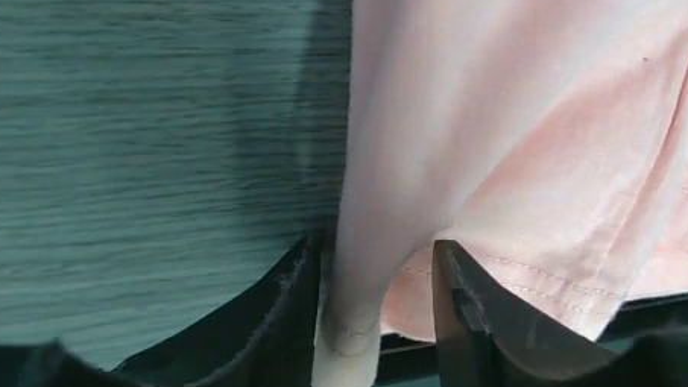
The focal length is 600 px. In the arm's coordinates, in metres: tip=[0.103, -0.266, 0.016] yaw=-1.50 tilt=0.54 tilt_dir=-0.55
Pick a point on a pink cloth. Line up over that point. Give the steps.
Pink cloth: at (614, 84)
Spot straight below the gripper: (378, 255)
Gap right in the picture ≈ 0.060 m
Gap up in the picture ≈ 0.040 m
Picture right, in the arm's axes = (cos(yaw), sin(yaw)) = (cos(-1.50), sin(-1.50)) = (0.071, -0.997)
Picture up, in the arm's axes = (-sin(yaw), cos(yaw)) = (0.997, 0.071)
Move = gap right × picture right + gap up × picture up = 0.060 × (0.071, -0.997) + 0.040 × (0.997, 0.071) = (0.044, -0.057) m
New position = tip + move = (0.103, -0.266) + (0.044, -0.057) = (0.147, -0.323) m
Length of the move = √(0.044² + (-0.057)²) = 0.072 m
Lined up before moving (within 0.02 m)? 0.072 ≥ 0.02, so no
